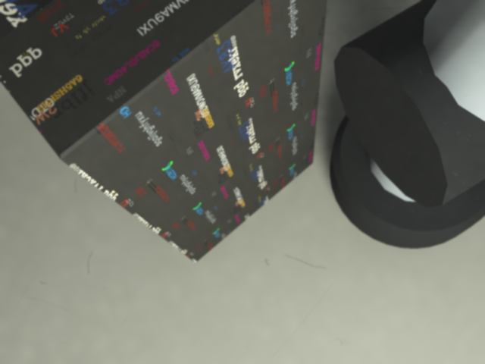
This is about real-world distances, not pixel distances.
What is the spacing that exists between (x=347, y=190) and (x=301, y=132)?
47 mm

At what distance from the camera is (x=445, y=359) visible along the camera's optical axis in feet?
0.936

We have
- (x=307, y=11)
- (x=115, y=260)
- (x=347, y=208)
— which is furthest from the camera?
(x=115, y=260)

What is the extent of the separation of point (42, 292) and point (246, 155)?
0.565 feet

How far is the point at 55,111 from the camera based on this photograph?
13.8cm

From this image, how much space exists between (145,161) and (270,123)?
70 mm

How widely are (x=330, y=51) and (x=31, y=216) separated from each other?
0.224 m

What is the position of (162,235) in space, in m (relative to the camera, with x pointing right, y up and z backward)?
(-0.036, -0.024, -0.235)

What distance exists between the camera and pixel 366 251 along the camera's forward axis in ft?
1.006

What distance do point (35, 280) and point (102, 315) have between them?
0.050 metres

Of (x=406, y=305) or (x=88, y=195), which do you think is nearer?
(x=406, y=305)

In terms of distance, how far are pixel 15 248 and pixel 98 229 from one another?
2.15 inches

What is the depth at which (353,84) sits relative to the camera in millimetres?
205

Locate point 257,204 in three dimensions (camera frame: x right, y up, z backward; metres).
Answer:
(0.009, -0.013, -0.308)

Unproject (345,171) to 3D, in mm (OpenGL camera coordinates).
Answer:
(56, 6, -286)

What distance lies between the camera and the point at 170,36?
0.142 metres

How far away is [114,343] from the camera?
12.03 inches

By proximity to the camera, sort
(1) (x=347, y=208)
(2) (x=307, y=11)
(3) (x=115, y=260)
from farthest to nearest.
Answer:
(3) (x=115, y=260) → (1) (x=347, y=208) → (2) (x=307, y=11)

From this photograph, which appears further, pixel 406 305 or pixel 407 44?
pixel 406 305

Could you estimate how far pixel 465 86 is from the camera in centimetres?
15.7

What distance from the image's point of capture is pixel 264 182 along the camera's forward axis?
0.929ft

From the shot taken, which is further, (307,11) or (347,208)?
(347,208)

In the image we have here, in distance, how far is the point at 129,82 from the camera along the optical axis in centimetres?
13.9
